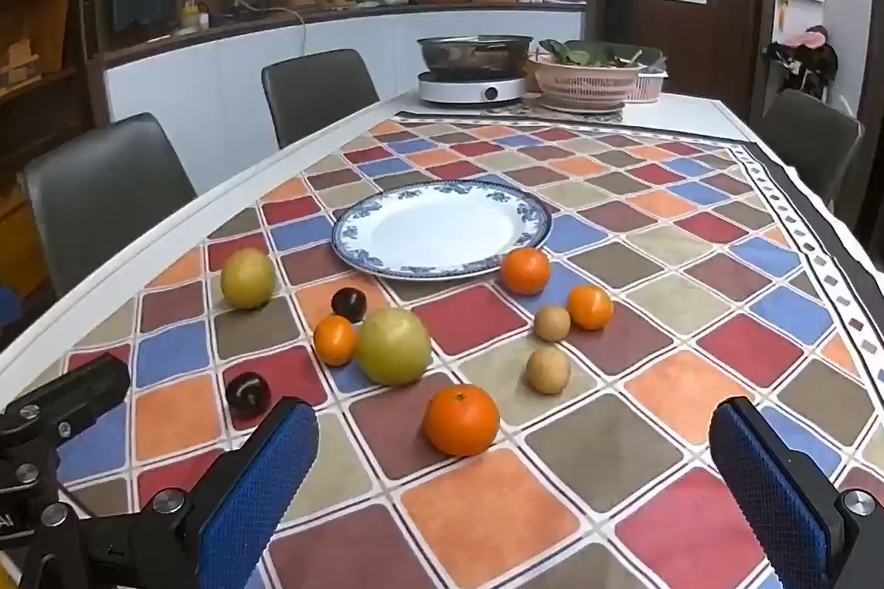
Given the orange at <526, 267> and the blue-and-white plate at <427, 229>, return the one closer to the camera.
It's the orange.
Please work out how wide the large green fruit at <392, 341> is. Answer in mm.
Looks like 45 mm.
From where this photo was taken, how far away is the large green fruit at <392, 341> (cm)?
About 27.4 cm from the camera.
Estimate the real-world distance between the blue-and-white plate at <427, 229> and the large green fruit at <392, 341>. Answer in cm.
Estimated: 21.2 cm.
